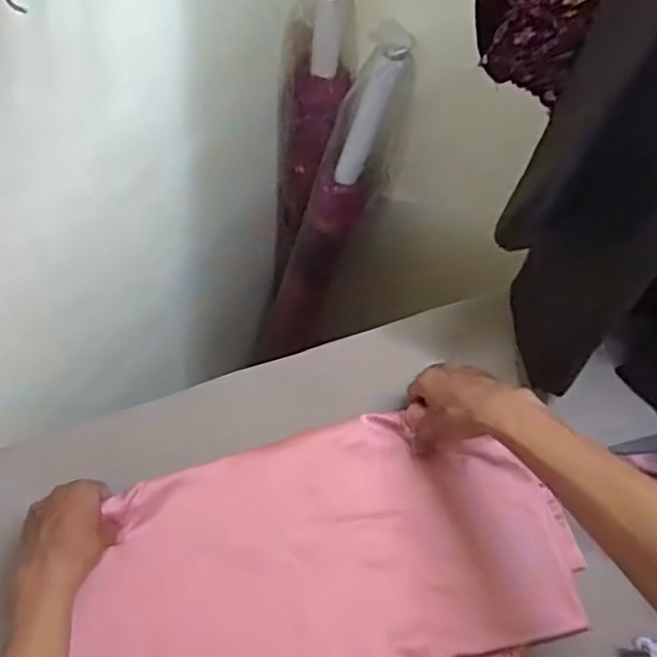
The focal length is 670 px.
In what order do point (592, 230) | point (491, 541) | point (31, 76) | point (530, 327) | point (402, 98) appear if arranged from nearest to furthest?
point (31, 76), point (592, 230), point (491, 541), point (530, 327), point (402, 98)

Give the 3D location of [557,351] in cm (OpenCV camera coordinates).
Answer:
(22.1, 2.4, 67.2)

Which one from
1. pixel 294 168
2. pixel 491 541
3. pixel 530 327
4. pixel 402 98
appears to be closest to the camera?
pixel 491 541

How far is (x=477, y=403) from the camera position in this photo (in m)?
0.563

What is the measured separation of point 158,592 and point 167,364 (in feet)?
1.457

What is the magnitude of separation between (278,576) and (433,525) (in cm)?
15.4

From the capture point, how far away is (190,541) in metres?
0.592

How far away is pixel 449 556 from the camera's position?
0.616 meters

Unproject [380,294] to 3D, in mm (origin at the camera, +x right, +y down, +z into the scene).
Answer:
(76, -51, 1039)

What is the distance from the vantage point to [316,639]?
57.1 cm

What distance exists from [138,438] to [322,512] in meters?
0.260

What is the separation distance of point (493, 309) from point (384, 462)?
0.221 meters

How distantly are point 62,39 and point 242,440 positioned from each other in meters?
0.479

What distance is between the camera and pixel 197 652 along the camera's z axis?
1.821ft

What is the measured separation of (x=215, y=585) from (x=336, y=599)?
4.29 inches

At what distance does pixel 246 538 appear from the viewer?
592 millimetres

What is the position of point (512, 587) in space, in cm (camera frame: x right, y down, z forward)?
(16.7, 24.0, 61.7)

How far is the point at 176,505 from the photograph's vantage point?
0.615 metres

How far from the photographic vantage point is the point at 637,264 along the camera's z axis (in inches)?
21.65

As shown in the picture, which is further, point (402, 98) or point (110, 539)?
point (402, 98)

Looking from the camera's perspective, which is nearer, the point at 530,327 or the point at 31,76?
the point at 31,76

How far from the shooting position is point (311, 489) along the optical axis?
2.009 ft
